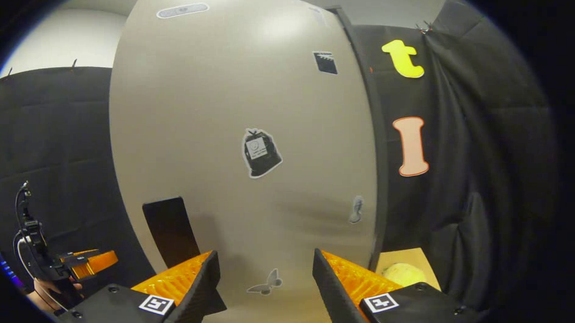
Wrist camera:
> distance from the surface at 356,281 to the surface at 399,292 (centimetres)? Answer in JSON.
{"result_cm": 3.3}
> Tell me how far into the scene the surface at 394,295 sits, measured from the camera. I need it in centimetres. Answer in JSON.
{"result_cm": 6.3}
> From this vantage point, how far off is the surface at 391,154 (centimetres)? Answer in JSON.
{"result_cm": 78.9}
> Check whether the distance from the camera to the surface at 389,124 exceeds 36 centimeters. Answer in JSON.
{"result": true}
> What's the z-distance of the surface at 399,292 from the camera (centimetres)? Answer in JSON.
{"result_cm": 6.5}
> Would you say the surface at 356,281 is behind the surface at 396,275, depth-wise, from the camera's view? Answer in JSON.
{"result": false}
